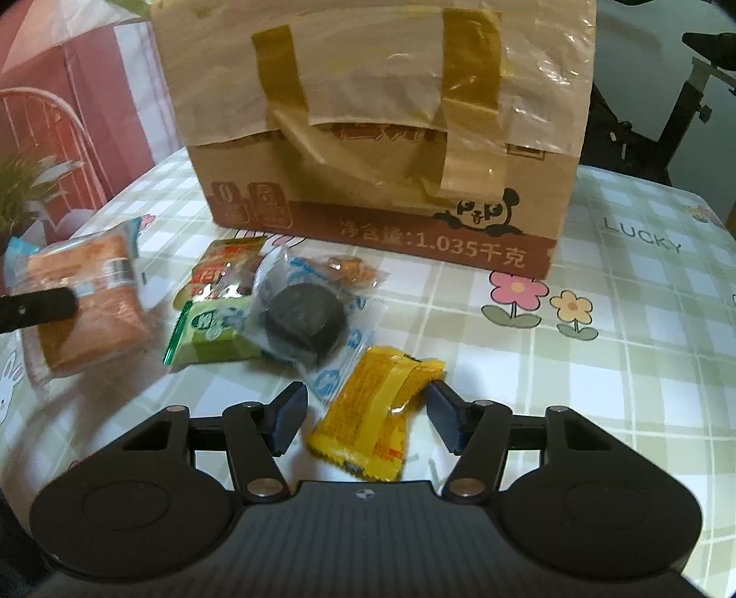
Pixel column 374, row 11 and pixel column 529, row 178: which is further from the camera? Answer: pixel column 529, row 178
Work out how far pixel column 588, row 342 is from the camera's viewpoint. Measure in mm. Roughly is fine. Write numbers in words. Answer: one hundred seventy millimetres
I want to know how far pixel column 295, row 185 is from the camera. Measure in mm. Roughly is fine. Write numbers in words. Answer: two hundred twenty-seven millimetres
What is the true 3D distance from pixel column 104, row 355 to pixel column 639, row 342 in mm? Roughly is fine. Write numbers in words. Answer: three hundred thirteen millimetres
Please report the distance between the lens and pixel column 639, row 342. Measure in mm. Roughly is fine. Write numbers in words. Answer: one hundred sixty-two millimetres
Give the depth of pixel column 122, row 423 relative to the camera. Measure in mm. Roughly is fine. Write numbers in words. Answer: one hundred sixty-five millimetres
does the camera sit more than 280 millimetres from pixel column 104, row 355 Answer: nope
